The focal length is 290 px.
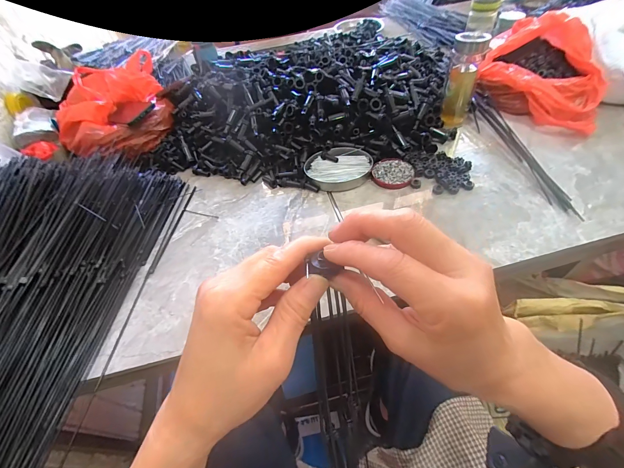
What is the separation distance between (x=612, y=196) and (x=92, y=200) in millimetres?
900

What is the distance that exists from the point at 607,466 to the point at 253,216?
0.51 metres

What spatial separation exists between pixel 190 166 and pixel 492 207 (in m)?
0.62

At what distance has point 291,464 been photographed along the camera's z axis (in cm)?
46.1

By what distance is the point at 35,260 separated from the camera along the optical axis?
1.441 ft

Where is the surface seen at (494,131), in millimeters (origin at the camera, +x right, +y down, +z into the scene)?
(397, -221, 638)

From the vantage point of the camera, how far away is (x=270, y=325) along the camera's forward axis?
177 mm

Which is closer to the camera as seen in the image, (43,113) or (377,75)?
(377,75)

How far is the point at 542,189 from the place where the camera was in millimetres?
522

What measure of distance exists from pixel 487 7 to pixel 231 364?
1009 millimetres

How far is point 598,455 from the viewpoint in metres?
0.20

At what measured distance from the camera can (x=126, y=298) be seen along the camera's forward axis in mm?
458

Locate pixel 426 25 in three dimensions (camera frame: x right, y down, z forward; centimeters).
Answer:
(40.8, -74.3, 104.6)

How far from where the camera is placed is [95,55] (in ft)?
3.07

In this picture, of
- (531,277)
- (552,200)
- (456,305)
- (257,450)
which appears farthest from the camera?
(531,277)

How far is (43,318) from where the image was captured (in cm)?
40.2

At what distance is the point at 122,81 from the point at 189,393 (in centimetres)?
82.4

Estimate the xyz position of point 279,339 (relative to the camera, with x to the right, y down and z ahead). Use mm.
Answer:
(-19, 61, 170)

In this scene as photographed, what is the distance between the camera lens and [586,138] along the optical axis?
60.7 centimetres

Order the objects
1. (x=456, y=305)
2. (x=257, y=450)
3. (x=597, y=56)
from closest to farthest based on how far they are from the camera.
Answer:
(x=456, y=305), (x=257, y=450), (x=597, y=56)

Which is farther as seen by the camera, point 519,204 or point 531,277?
point 531,277

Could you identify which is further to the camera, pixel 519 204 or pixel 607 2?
pixel 607 2

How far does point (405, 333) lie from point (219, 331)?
0.11m
